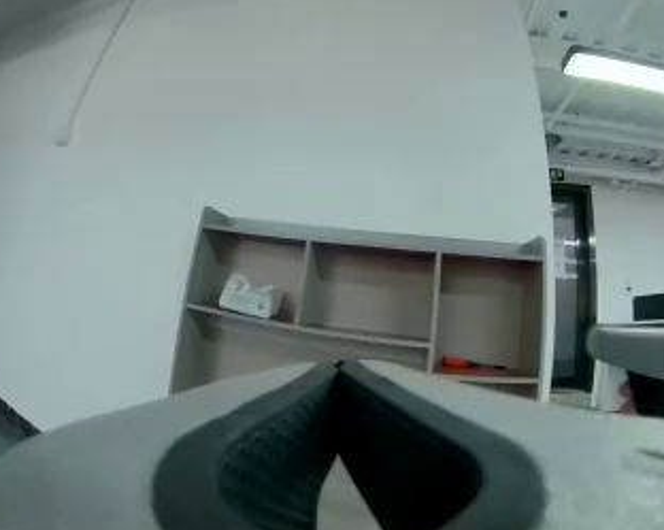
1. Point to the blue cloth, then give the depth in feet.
Not found
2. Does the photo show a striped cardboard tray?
No
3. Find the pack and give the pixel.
(250, 299)
